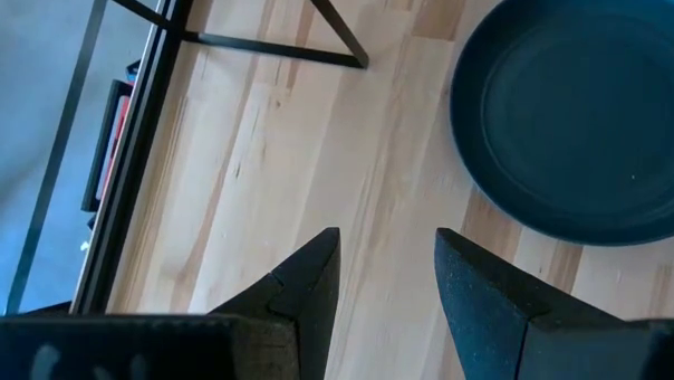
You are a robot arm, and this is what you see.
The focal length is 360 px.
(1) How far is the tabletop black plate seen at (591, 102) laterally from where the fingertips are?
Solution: right 16.3 cm
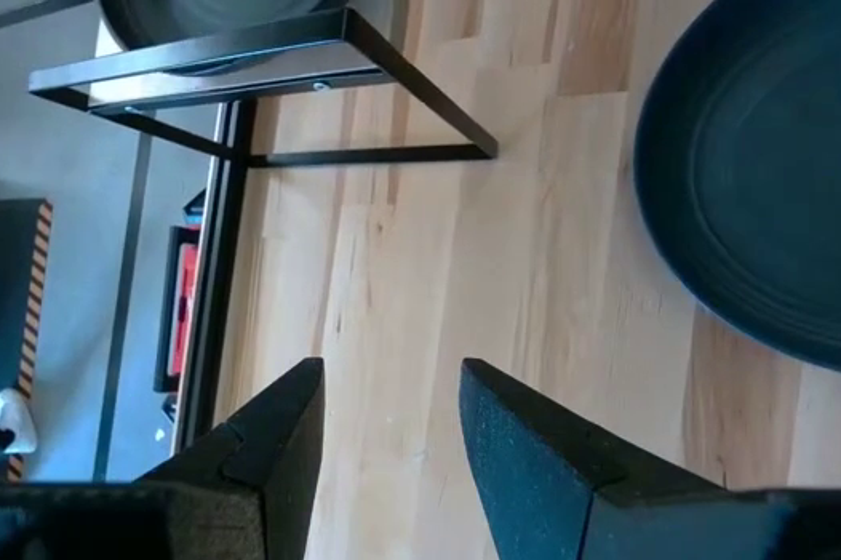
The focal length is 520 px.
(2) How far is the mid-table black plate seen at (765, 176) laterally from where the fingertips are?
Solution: right 18.7 cm
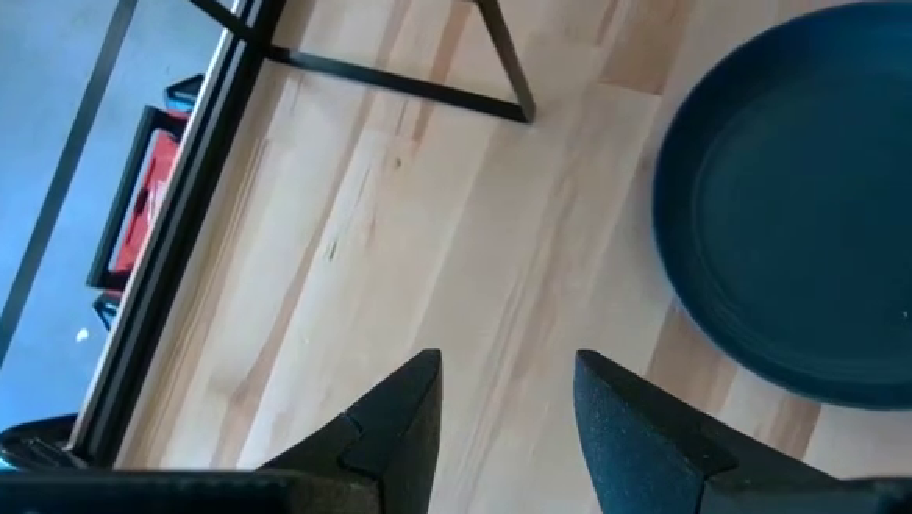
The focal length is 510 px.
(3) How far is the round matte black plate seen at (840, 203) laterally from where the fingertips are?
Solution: right 18.5 cm
